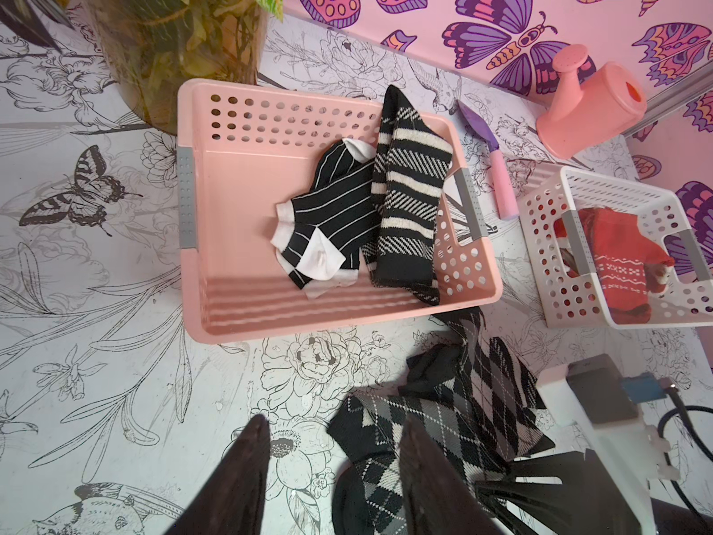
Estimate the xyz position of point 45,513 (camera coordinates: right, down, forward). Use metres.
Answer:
(-0.217, 0.161, 0.197)

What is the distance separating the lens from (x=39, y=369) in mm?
214

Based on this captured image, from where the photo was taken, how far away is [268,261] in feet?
1.005

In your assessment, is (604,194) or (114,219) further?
(604,194)

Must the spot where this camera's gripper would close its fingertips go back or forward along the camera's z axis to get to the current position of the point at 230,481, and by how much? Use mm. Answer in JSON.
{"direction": "back", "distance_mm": 30}

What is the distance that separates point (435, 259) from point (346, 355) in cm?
16.1

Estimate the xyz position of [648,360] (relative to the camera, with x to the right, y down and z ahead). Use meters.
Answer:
(0.476, 0.143, 0.527)

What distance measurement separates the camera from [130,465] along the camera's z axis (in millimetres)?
222

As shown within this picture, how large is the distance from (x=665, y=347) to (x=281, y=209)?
68.5 centimetres

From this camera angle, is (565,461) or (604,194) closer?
(565,461)

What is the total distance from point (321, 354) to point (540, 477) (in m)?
0.212

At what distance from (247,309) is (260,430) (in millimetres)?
215

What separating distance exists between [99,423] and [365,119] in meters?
0.358

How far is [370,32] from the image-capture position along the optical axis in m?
0.493

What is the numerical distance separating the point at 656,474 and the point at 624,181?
0.440 meters

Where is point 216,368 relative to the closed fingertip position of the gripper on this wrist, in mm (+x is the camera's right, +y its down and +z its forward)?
(-121, 36, 168)

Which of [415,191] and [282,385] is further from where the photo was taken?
[415,191]

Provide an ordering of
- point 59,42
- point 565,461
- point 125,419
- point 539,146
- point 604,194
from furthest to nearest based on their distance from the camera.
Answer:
point 539,146
point 604,194
point 59,42
point 565,461
point 125,419

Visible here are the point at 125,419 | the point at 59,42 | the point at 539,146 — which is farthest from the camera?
the point at 539,146

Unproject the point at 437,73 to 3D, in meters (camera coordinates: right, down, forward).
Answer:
(0.137, -0.312, 0.521)

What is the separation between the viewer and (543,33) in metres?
0.533

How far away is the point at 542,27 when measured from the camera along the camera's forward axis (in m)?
0.524

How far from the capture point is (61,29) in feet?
0.936

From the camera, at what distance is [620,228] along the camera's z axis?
432mm

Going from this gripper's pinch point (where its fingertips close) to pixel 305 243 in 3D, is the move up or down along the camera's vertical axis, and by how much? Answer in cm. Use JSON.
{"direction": "up", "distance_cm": 7.2}

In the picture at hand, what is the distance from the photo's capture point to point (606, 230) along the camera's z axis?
1.400 ft

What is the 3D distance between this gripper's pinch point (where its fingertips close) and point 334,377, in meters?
0.219
